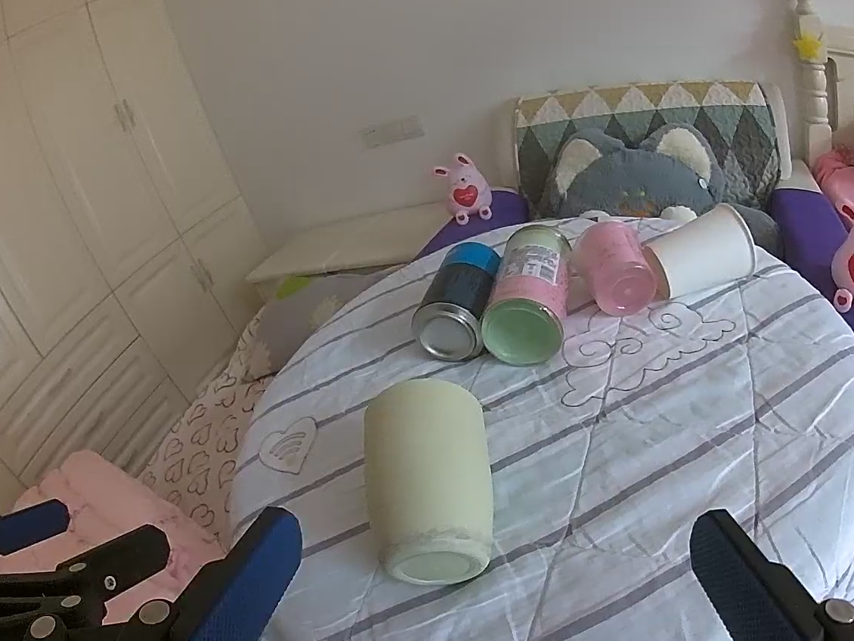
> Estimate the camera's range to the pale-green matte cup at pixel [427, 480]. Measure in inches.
~9.3 in
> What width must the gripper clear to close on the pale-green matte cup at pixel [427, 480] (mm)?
~71 mm
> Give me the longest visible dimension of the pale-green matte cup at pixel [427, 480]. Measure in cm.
~12.0 cm
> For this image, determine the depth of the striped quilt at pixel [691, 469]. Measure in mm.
~261 mm
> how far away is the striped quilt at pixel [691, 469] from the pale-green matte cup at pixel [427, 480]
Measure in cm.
~15.6 cm
